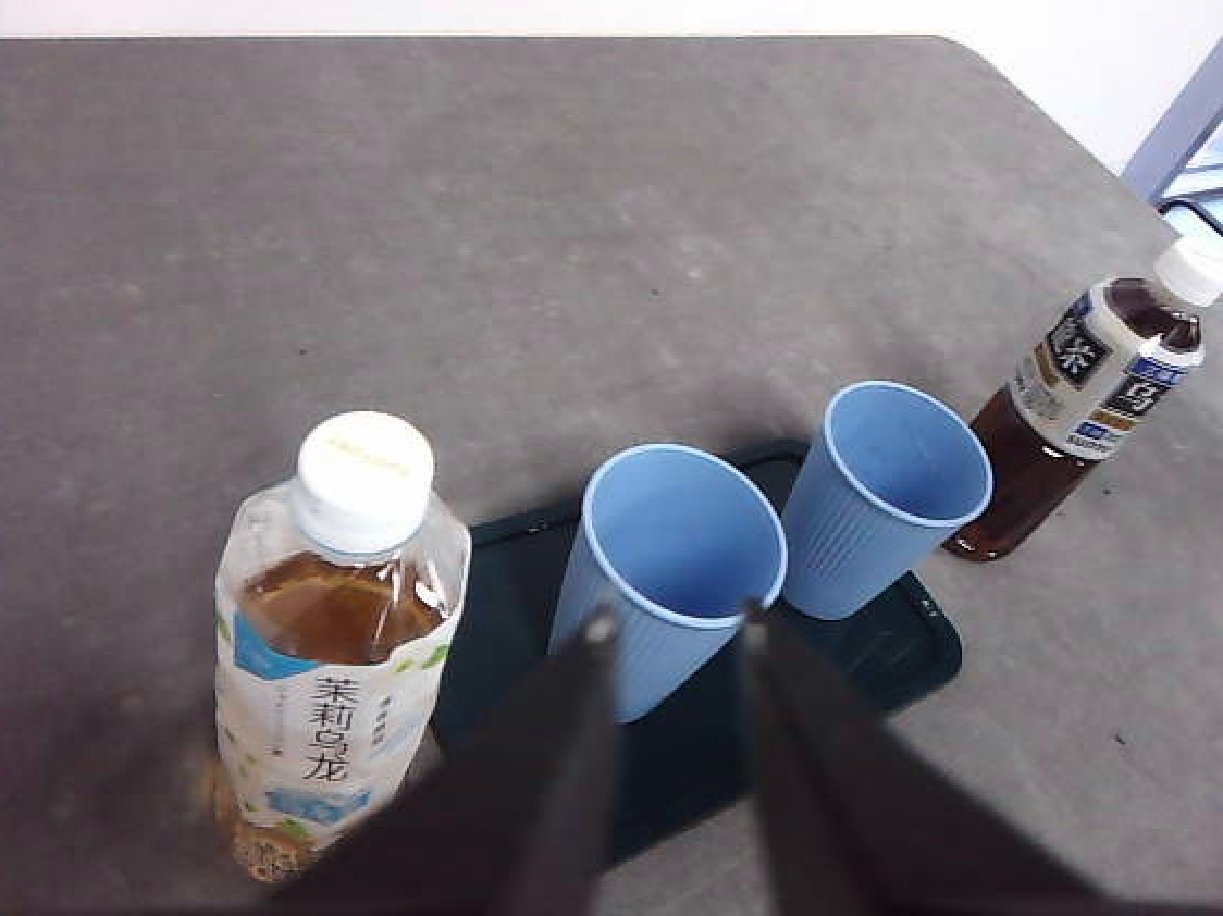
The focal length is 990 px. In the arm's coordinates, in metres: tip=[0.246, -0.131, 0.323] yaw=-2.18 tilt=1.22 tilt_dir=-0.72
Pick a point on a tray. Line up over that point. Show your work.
Tray: pixel (899, 649)
Going straight down, the gripper lands: below the picture
Offset right in the picture ≈ 0.198 m
Offset up in the picture ≈ 0.220 m
Picture right, in the arm's axes = (cos(yaw), sin(yaw)) = (cos(-2.18), sin(-2.18)) = (-0.572, -0.820)
Picture up, in the arm's axes = (-sin(yaw), cos(yaw)) = (0.820, -0.572)
Move = offset right × picture right + offset up × picture up = 0.198 × (-0.572, -0.820) + 0.220 × (0.820, -0.572) = (0.067, -0.288) m
Goal = tip + move = (0.246, -0.131) + (0.067, -0.288) = (0.313, -0.419) m
Distance to move = √(0.067² + (-0.288)²) = 0.296 m
Already lined up (within 0.02 m)? 0.296 ≥ 0.02, so no
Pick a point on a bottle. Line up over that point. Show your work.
Bottle: pixel (1128, 340)
Going straight down, the gripper lands: below the picture
Offset right in the picture ≈ 0.240 m
Offset up in the picture ≈ 0.273 m
Picture right, in the arm's axes = (cos(yaw), sin(yaw)) = (cos(-2.18), sin(-2.18)) = (-0.572, -0.820)
Picture up, in the arm's axes = (-sin(yaw), cos(yaw)) = (0.820, -0.572)
Move = offset right × picture right + offset up × picture up = 0.240 × (-0.572, -0.820) + 0.273 × (0.820, -0.572) = (0.087, -0.353) m
Goal = tip + move = (0.246, -0.131) + (0.087, -0.353) = (0.333, -0.484) m
Distance to move = √(0.087² + (-0.353)²) = 0.364 m
Already lined up (within 0.02 m)? 0.364 ≥ 0.02, so no
